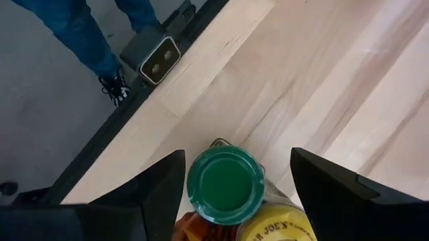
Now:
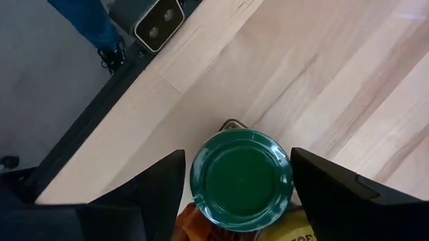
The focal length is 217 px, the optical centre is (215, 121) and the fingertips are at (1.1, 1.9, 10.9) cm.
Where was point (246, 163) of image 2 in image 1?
[229, 170]
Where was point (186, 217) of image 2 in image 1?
[185, 221]
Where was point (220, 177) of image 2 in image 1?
[209, 181]
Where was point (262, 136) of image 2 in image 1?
[240, 150]
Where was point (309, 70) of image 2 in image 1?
[286, 95]
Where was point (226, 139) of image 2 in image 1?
[213, 152]
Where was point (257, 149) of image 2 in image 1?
[236, 160]
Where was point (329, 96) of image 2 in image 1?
[305, 115]
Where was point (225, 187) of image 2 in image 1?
[214, 189]
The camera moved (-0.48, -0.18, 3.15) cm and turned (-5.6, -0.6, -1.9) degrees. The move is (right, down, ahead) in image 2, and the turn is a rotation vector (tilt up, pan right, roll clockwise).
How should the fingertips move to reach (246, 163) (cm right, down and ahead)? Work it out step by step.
In image 1: (229, 170)
Lens distortion: small
Corrected for the turn = (229, 170) rotated by (5.6, 0.6, 1.9) degrees = (230, 149)
Shift in x = 230 - 246 = -16 px
Pixels from centre = 230 - 215 = 15 px
Depth = (focal length × move right - pixels from centre × move ahead) / shift = (217 × (-0.48) - 15 × 3.15) / (-16) = (-104.16 - 47.25) / (-16) = -151.41 / (-16) = 9.5 cm
Right of the camera = (x - centre x) × depth / focal length = (246 - 215) × 9.5 / 217 = 1.4 cm
Down from the camera = (y - centre y) × depth / focal length = (163 - 121) × 9.5 / 217 = 1.8 cm
From the fingertips = (right, down, depth) - fingertips = (1.4, 1.8, 9.5) - (1.1, 1.9, 10.9) = (0.3, -0.1, -1.4) cm
Would closing now pinch that exact spot? yes
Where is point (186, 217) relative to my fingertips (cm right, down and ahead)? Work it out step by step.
In image 1: (185, 221)
Lens distortion: small
Corrected for the turn = (185, 221) rotated by (5.6, 0.6, 1.9) degrees = (186, 195)
Shift in y = 195 - 217 = -22 px
Pixels from centre = 195 - 121 = 74 px
Depth = (focal length × move down - pixels from centre × move ahead) / shift = (217 × (-0.18) - 74 × 3.15) / (-22) = (-39.06 - 233.1) / (-22) = -272.16 / (-22) = 12.4 cm
Right of the camera = (x - centre x) × depth / focal length = (186 - 215) × 12.4 / 217 = -1.7 cm
Down from the camera = (y - centre y) × depth / focal length = (217 - 121) × 12.4 / 217 = 5.5 cm
From the fingertips = (right, down, depth) - fingertips = (-1.7, 5.5, 12.4) - (1.1, 1.9, 10.9) = (-2.8, 3.6, 1.5) cm
Would closing now pinch that exact spot? no
